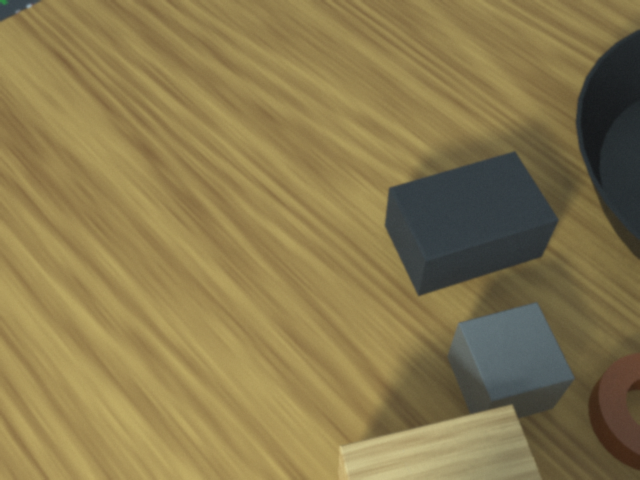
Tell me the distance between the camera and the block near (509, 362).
Approximately 37.5 cm.
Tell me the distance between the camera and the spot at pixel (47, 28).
Approximately 57.9 cm.
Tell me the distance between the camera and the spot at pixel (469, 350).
Approximately 38.0 cm.
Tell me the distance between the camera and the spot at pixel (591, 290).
Approximately 44.8 cm.
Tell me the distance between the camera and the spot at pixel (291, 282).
Approximately 45.3 cm.
